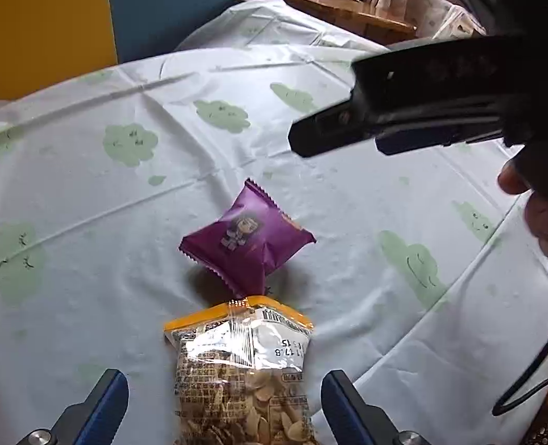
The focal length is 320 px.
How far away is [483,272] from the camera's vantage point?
22.3cm

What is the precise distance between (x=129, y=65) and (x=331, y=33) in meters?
0.501

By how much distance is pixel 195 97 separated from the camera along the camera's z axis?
0.997 feet

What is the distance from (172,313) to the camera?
15.1cm

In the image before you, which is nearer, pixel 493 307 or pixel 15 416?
pixel 15 416

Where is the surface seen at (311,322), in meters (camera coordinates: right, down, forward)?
(0.021, 0.052, 0.164)

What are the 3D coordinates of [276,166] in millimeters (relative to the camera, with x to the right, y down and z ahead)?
(3, -44, 248)

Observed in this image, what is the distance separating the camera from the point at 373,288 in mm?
189

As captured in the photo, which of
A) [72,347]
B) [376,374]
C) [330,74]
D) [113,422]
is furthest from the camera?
[330,74]

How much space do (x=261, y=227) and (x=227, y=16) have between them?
84.9 centimetres

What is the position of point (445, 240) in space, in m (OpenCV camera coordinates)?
(0.141, 0.008, 0.236)

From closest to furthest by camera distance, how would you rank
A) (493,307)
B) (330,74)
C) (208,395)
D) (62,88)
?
(208,395), (493,307), (62,88), (330,74)

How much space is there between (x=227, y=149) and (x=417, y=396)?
0.219 metres

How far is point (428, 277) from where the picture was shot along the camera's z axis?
0.672 feet

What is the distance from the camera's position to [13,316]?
12.6 cm

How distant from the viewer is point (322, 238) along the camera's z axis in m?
0.208

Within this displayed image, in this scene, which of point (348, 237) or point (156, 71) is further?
point (156, 71)

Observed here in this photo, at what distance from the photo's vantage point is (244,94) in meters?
0.324

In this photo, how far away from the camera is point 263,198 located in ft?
0.584

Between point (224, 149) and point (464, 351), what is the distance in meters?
0.229

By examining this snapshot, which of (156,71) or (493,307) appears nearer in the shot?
(493,307)

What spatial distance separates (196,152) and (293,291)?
0.441 ft

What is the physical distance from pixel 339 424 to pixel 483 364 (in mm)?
146
